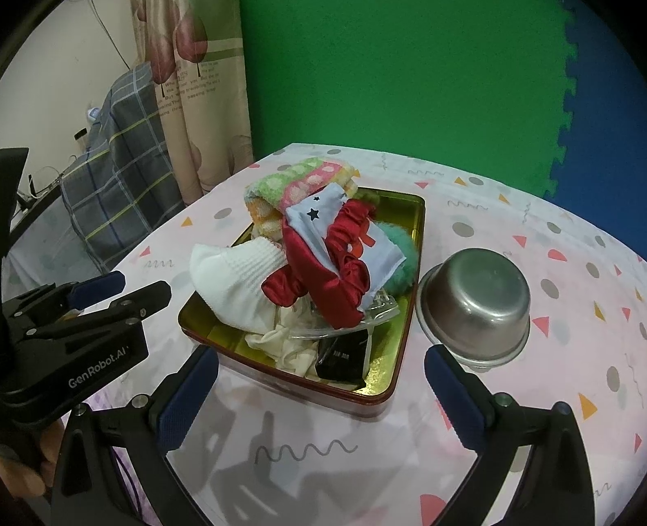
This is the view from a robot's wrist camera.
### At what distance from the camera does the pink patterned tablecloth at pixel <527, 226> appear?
approx. 0.296 m

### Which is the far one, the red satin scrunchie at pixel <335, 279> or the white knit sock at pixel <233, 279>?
the white knit sock

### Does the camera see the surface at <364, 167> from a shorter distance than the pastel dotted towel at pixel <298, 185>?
no

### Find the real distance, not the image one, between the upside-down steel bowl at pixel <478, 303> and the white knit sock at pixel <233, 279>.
approx. 0.201 m

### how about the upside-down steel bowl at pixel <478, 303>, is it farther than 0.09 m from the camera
yes

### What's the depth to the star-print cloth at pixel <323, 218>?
approx. 0.173 m

